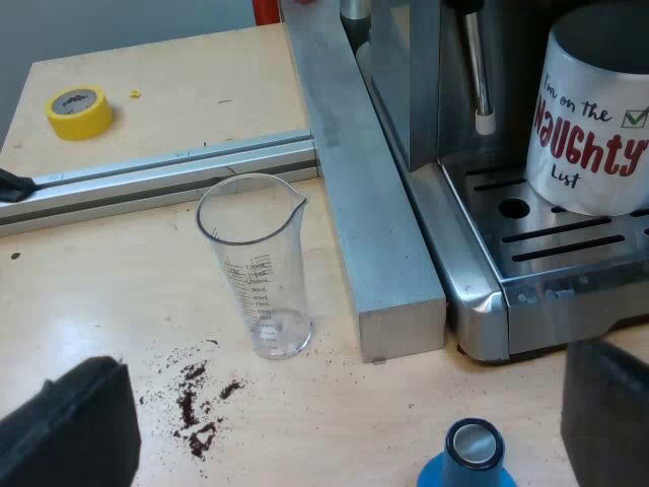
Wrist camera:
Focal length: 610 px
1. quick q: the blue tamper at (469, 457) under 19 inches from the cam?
Yes.
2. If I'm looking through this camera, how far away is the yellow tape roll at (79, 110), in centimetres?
~56.7 centimetres.
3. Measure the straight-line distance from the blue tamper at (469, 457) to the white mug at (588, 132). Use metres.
~0.183 metres.
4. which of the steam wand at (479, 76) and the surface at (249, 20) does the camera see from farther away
The surface at (249, 20).
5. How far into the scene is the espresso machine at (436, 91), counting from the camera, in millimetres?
~380 millimetres.
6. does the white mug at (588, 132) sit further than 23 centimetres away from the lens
Yes.
